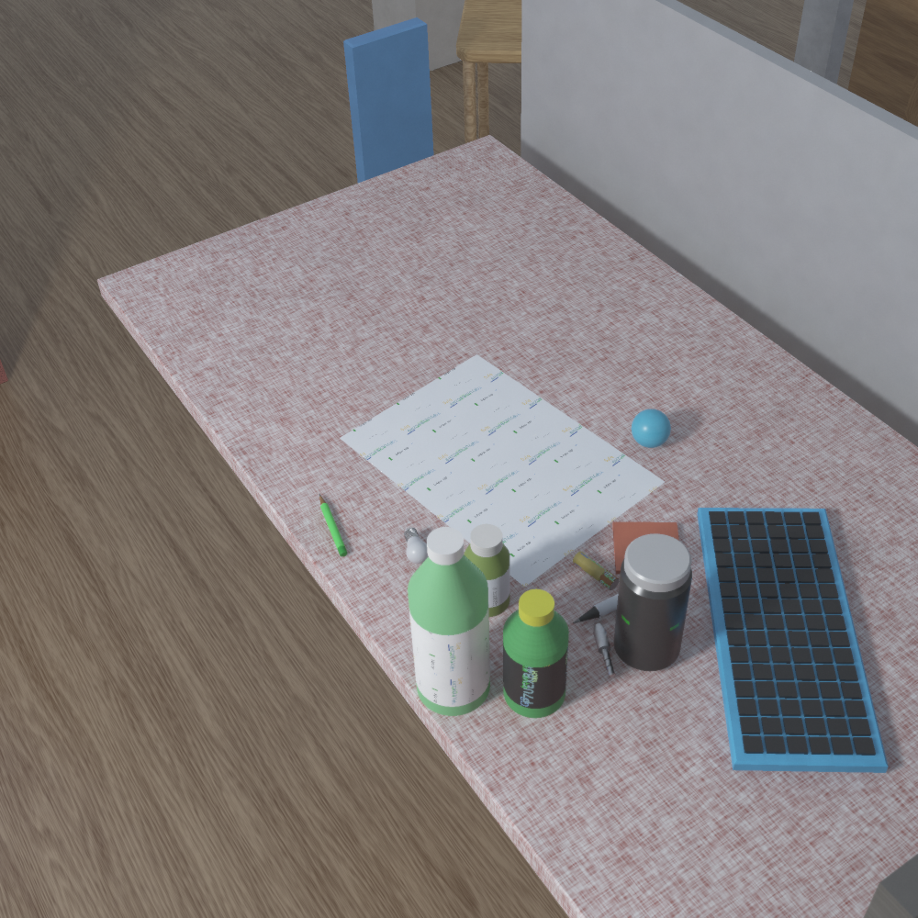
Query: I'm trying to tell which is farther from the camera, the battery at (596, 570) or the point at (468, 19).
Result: The point at (468, 19)
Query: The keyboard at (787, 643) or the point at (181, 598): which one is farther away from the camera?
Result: The point at (181, 598)
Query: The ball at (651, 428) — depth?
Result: ~1.31 m
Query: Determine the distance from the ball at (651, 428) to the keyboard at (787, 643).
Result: ~0.29 m
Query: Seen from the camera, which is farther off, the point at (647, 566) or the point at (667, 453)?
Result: The point at (667, 453)
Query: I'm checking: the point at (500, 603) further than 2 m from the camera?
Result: Nope
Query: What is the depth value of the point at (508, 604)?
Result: ~1.18 m
